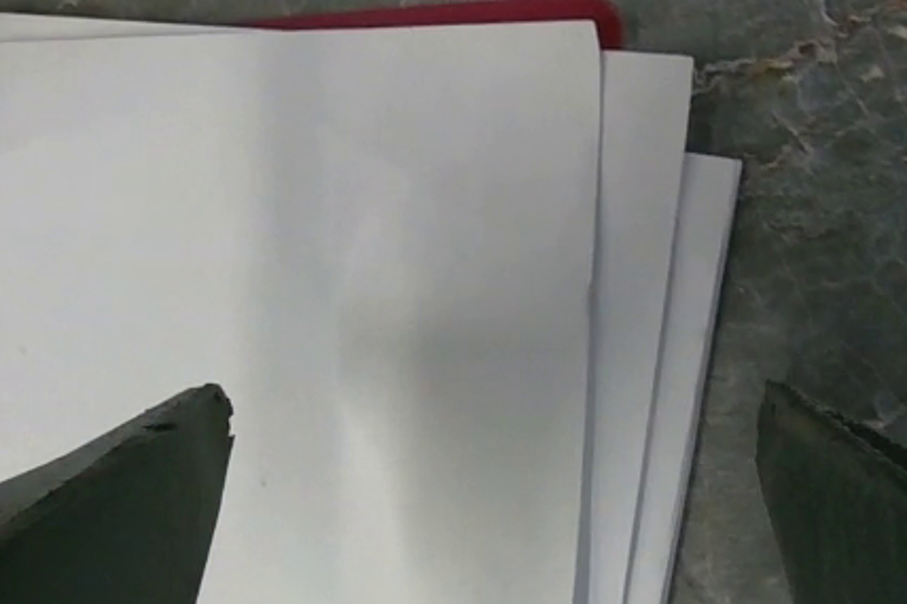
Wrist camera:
- Looking at this frame, should the TCP go left to align with the files at x=240, y=212? (Y/N)
- Y
- How far forward, along the gripper's axis, is the files at x=240, y=212 from the tips of the jaws? Reply in plain English.
- The forward offset of the files at x=240, y=212 from the gripper's fingertips along the gripper's pointing direction is 4.8 centimeters.
